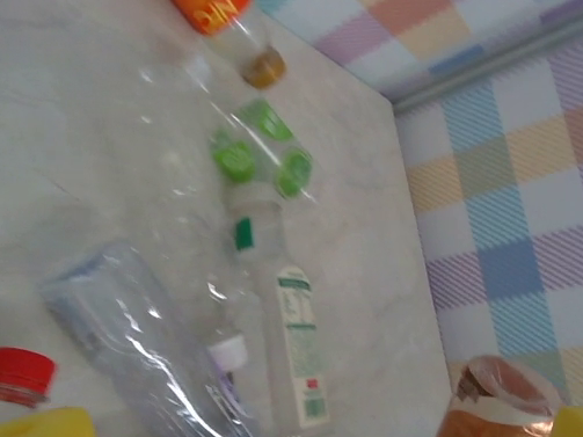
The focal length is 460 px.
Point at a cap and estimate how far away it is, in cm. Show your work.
Position in the image: (19, 368)
Endpoints: (13, 386), (21, 349)
Apparent span = √((21 − 13)² + (386 − 349)²) = 38 px
Physical span ≈ 1.7 cm
Depth = focal length × physical span / apparent span = 460 × 1.7 / 38 = 20.6 cm
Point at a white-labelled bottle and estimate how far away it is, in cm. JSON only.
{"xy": [282, 285], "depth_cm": 33.9}
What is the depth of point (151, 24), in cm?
37.5
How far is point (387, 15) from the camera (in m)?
0.599
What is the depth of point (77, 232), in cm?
28.4
